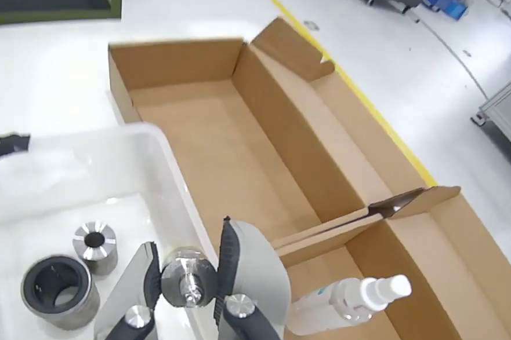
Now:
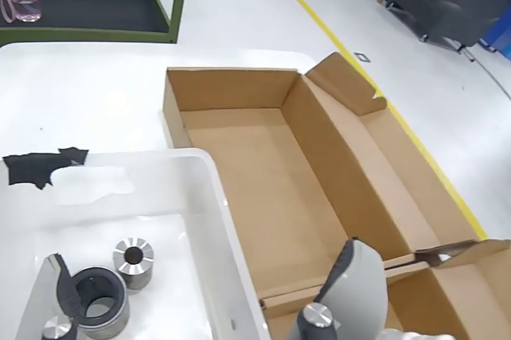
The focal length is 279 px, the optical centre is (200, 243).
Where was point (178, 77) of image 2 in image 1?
[121, 54]
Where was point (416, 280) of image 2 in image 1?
[372, 231]
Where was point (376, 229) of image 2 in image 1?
[331, 188]
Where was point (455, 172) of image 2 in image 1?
[408, 132]
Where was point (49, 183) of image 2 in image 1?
out of view
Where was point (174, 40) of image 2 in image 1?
[117, 17]
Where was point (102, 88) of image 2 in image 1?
[43, 72]
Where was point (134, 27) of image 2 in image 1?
[73, 7]
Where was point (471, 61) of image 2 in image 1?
[416, 22]
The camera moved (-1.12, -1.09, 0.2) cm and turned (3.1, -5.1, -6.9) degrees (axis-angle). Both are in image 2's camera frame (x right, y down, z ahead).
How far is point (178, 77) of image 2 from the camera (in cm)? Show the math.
In image 1: (121, 54)
Lens distortion: too large to triangulate
Depth by eye ≈ 37.0 cm
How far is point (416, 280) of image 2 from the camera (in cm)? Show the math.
In image 1: (372, 231)
Lens distortion: too large to triangulate
Depth by eye ≈ 30.7 cm
